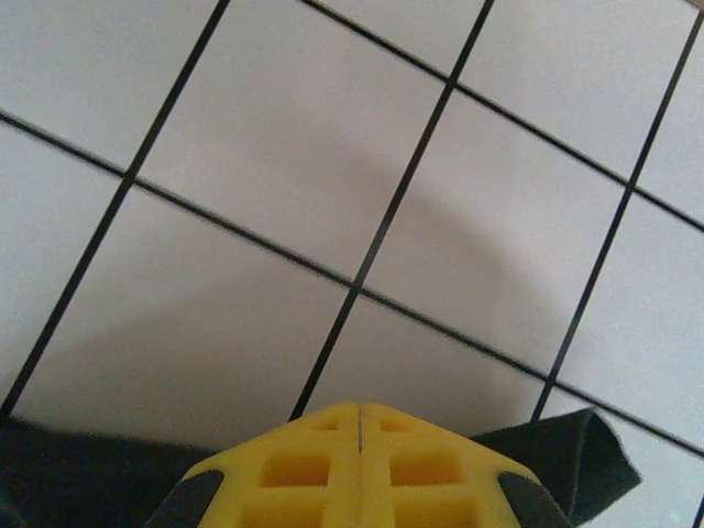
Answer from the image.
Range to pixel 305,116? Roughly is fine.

roughly 181 millimeters

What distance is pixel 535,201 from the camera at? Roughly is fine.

roughly 197 millimeters

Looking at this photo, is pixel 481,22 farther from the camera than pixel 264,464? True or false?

true

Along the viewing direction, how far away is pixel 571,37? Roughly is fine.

roughly 202 millimeters

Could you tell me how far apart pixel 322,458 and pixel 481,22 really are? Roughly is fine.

roughly 199 millimeters

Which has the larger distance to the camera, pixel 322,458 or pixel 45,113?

pixel 45,113

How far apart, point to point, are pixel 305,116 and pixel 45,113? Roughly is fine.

roughly 99 millimeters

